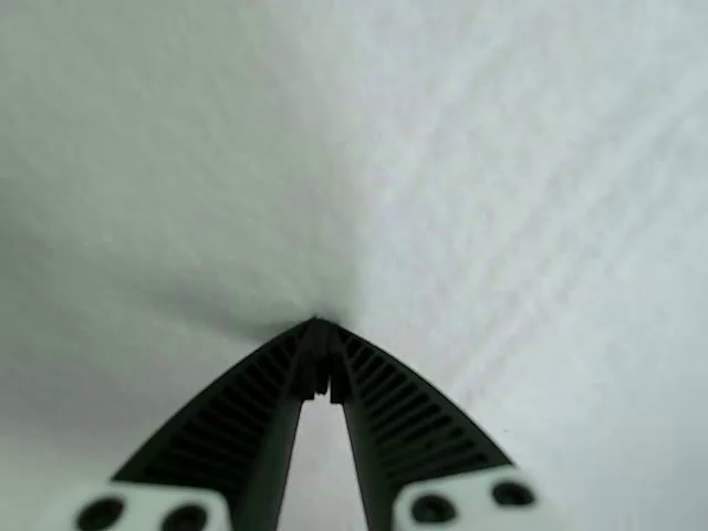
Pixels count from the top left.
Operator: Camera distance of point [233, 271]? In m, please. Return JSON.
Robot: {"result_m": 0.130}
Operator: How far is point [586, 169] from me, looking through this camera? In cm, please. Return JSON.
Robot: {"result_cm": 13.0}
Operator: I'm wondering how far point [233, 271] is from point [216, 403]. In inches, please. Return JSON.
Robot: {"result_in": 1.7}
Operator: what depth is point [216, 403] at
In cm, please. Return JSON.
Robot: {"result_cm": 9.7}
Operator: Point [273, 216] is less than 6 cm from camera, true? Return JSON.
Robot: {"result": false}
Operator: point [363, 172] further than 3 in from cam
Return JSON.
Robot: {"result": true}
